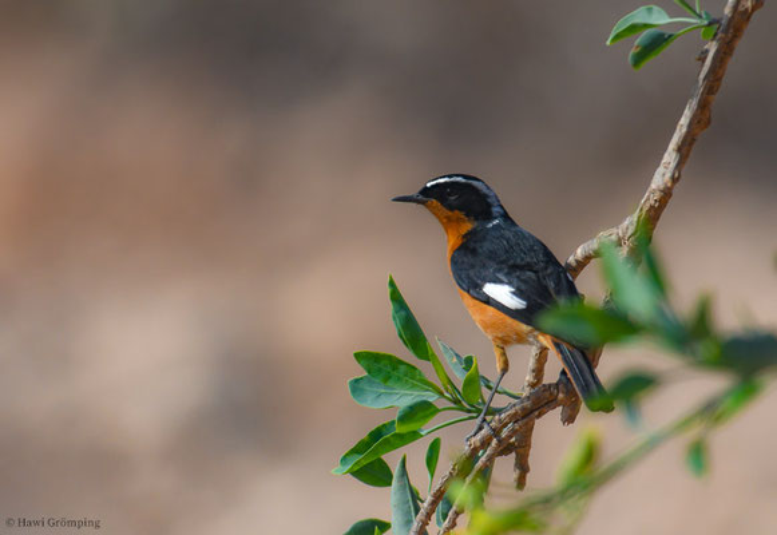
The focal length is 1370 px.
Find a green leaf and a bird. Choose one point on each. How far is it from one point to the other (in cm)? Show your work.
Green leaf: pixel (416, 336), depth ~ 53.5 cm
Bird: pixel (504, 278), depth ~ 68.7 cm
Difference in the image plane ~ 5.2 cm
Depth difference = 68.7 - 53.5 = 15.2 cm
Straight-line distance = sqrt(difference in the image plane**2 + depth difference**2) = sqrt(5.2**2 + 15.2**2) = 16.1 cm
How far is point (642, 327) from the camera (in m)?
0.318
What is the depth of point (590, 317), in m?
0.316
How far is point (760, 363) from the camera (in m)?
0.314
